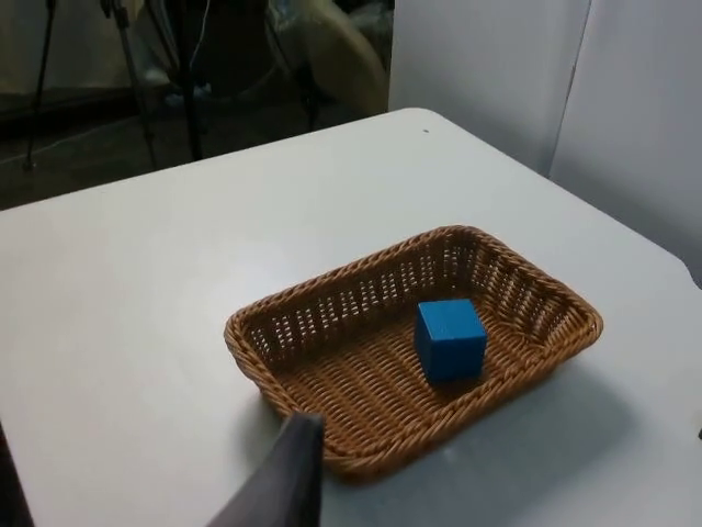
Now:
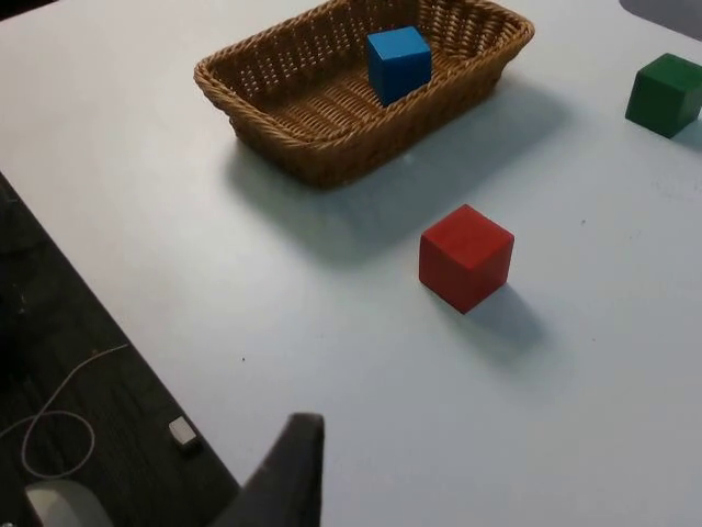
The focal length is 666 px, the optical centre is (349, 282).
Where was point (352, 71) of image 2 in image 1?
[396, 327]
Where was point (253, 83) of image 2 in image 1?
[288, 335]
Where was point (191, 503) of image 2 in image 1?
out of view
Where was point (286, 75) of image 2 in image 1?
[325, 325]
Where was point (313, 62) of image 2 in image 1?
[355, 312]
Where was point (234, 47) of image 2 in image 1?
[274, 298]
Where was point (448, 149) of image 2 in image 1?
[495, 448]
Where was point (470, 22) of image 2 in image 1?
[529, 294]
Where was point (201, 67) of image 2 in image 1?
[233, 323]
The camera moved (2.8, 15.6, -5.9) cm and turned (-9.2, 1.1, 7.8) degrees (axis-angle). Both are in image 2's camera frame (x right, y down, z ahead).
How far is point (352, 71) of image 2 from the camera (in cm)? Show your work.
Match in image 1: (396, 327)
Lens distortion: small
Without the rotation = (396, 327) rotated by (9.2, -1.1, -7.8) degrees = (382, 214)
Disparity in y = 214 - 71 = 143 px
Pixels from centre = 214 - 282 = -68 px
Depth = (focal length * move down - pixels from centre * move ahead) / disparity = (666 * 15.6 - (-68) * (-5.9)) / 143 = (10389.6 - 401.2) / 143 = 9988.4 / 143 = 69.8 cm
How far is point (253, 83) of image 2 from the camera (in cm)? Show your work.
Match in image 1: (288, 335)
Lens distortion: small
Without the rotation = (288, 335) rotated by (9.2, -1.1, -7.8) degrees = (276, 237)
Disparity in y = 237 - 83 = 154 px
Pixels from centre = 237 - 282 = -45 px
Depth = (focal length * move down - pixels from centre * move ahead) / disparity = (666 * 15.6 - (-45) * (-5.9)) / 154 = (10389.6 - 265.5) / 154 = 10124.1 / 154 = 65.7 cm
